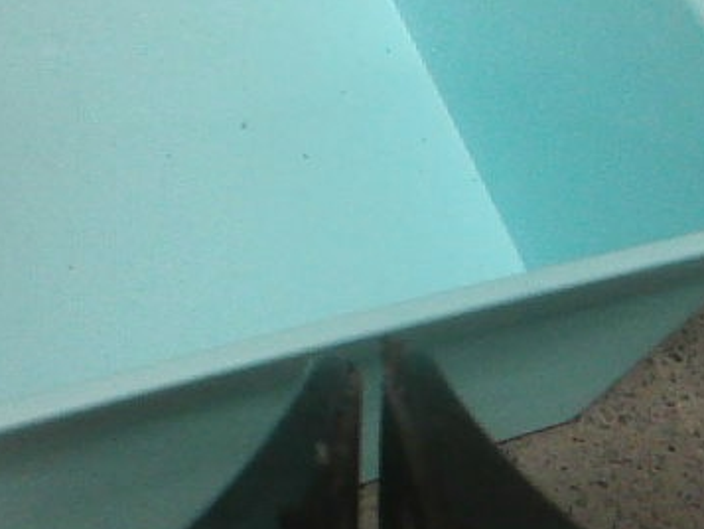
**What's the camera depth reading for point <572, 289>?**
roughly 15.1 centimeters

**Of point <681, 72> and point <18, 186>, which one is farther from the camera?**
point <18, 186>

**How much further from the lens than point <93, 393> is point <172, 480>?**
roughly 4.3 centimeters

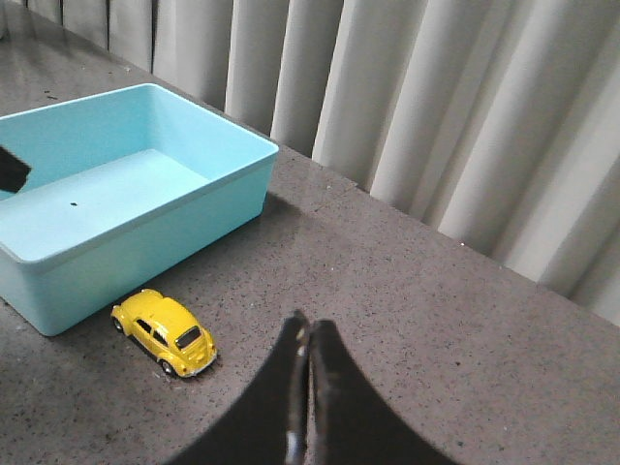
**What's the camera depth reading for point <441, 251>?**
roughly 64.3 centimeters

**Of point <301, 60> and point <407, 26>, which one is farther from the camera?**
point <301, 60>

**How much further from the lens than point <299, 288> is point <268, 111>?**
roughly 30.8 centimeters

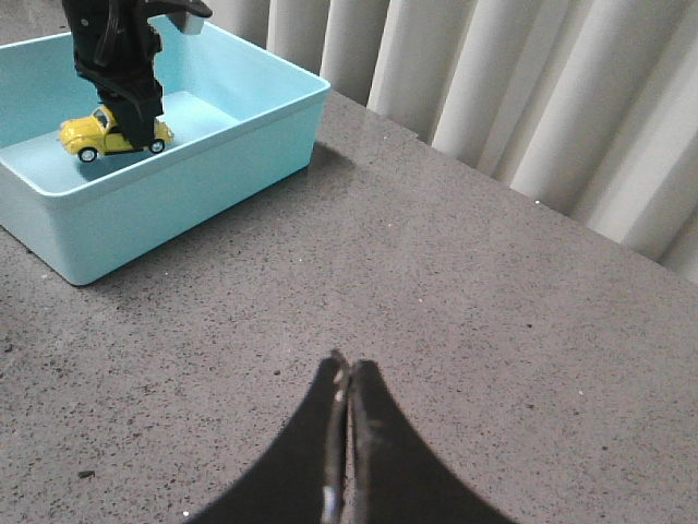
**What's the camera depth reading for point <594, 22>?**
roughly 55.2 centimeters

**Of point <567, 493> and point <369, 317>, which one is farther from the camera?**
point <369, 317>

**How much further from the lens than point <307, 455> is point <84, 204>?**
roughly 30.9 centimeters

